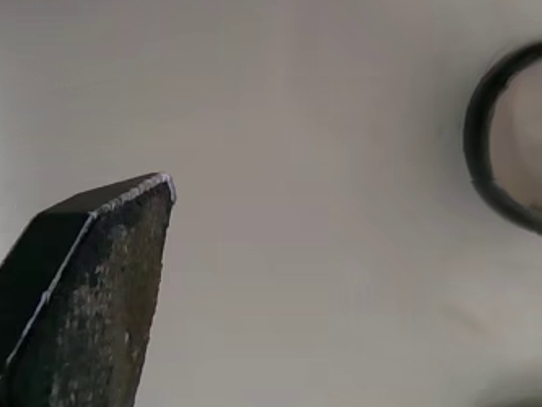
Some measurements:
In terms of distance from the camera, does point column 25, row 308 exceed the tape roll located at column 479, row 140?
No.

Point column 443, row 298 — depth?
Roughly 5 inches.

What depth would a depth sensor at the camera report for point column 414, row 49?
Roughly 5 inches.

